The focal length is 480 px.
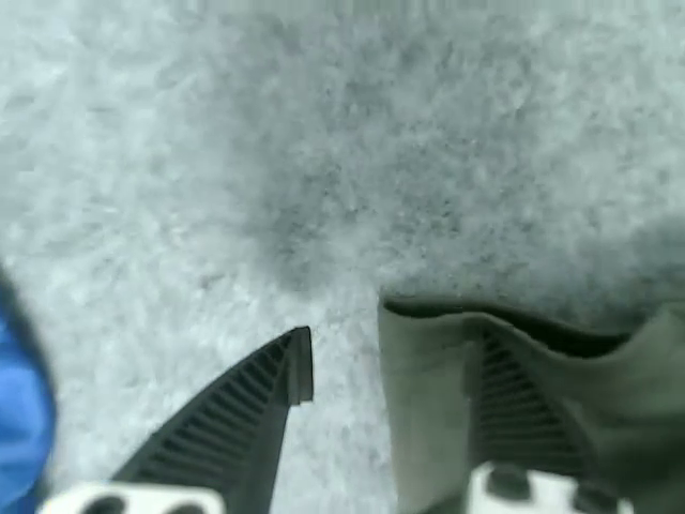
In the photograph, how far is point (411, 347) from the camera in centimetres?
12.7

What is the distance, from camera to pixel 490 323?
4.74 inches

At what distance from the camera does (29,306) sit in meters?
0.140

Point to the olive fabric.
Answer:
(428,387)

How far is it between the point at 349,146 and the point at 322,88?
16 mm

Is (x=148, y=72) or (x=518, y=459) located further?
(x=148, y=72)

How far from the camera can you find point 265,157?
0.126 m

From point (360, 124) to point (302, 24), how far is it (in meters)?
0.027

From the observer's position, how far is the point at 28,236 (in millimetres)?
134

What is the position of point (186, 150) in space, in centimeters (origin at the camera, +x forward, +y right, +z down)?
(12.6, -4.0, -2.8)

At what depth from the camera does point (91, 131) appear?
12.6cm

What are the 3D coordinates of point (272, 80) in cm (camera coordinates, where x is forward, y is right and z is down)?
(12.1, -1.7, -4.4)

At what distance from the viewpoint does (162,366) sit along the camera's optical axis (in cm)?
14.4

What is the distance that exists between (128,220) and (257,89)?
0.050 m

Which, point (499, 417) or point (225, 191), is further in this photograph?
point (225, 191)

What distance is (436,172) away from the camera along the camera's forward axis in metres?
0.125

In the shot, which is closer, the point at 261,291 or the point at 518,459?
the point at 518,459

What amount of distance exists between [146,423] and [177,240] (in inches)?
2.38
